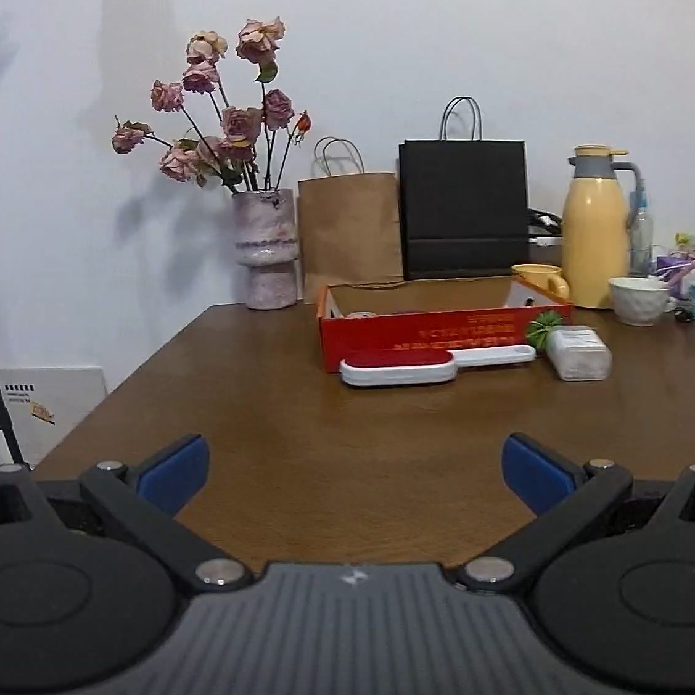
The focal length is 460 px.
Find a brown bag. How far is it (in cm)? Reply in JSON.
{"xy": [351, 227], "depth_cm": 92.2}
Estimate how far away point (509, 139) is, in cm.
93.3
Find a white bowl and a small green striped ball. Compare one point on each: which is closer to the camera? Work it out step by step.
White bowl: at (641, 300), depth ≈ 64.4 cm
Small green striped ball: at (545, 329), depth ≈ 55.0 cm
Depths: 55.0 < 64.4
Closer: small green striped ball
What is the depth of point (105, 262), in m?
1.000
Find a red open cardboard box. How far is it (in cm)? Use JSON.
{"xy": [440, 332], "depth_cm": 54.5}
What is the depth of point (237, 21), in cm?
85.8
